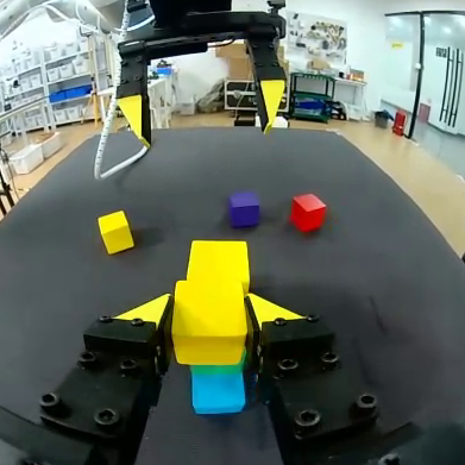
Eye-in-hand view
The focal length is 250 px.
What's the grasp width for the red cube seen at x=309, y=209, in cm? Best guess: 4.0 cm.
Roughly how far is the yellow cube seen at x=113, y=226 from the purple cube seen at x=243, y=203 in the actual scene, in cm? 14.1 cm
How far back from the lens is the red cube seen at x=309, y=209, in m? That's 0.266 m.
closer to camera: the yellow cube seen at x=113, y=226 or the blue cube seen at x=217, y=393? The blue cube is nearer the lens.
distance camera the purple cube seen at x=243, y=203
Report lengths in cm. Around 27.8 cm.
